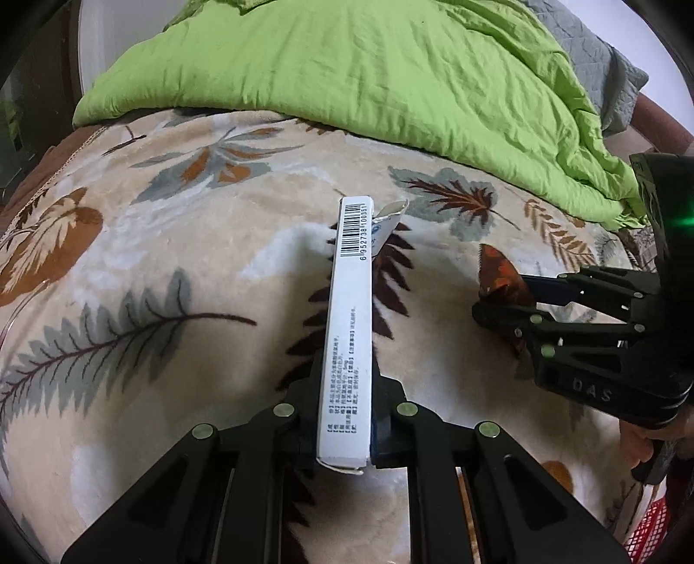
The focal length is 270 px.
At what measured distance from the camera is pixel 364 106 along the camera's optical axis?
27.5 centimetres

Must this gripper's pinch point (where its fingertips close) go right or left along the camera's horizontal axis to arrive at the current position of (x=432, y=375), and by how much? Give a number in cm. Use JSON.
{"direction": "right", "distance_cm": 4.8}

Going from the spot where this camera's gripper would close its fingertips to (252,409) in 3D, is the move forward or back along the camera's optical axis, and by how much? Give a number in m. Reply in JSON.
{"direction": "back", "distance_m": 0.026}

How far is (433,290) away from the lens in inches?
6.80

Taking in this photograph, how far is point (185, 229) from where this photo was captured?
14.7cm

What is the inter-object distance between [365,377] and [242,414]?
6.5 cm

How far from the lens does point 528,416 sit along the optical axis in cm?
12.8

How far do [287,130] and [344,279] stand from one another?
259mm

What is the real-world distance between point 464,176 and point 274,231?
0.26 meters

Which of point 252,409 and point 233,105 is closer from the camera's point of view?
point 252,409

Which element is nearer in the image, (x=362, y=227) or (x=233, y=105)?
(x=362, y=227)

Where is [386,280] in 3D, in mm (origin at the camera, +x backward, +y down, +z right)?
(-168, -5, 26)

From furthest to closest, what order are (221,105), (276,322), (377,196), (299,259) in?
(221,105), (377,196), (299,259), (276,322)

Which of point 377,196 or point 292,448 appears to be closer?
point 292,448

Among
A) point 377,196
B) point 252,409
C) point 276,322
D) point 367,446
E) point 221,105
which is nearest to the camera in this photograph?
point 367,446

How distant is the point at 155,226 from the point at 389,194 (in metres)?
0.20

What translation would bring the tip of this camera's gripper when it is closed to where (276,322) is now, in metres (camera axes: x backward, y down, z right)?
(0.000, -0.018, -0.034)

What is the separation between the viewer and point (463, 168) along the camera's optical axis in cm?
31.1

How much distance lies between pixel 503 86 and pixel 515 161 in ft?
0.57

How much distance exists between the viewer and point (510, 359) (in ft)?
0.50

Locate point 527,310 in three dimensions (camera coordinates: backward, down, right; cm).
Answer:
(-12.4, 1.2, 10.2)

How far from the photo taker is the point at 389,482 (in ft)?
0.32

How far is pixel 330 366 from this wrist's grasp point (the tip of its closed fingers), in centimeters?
5.6

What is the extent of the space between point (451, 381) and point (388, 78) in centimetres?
35.0

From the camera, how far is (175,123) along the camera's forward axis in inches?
9.62

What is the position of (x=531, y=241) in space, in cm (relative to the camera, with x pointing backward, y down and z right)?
(-24.5, -5.4, 21.1)

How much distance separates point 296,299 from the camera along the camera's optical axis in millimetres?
142
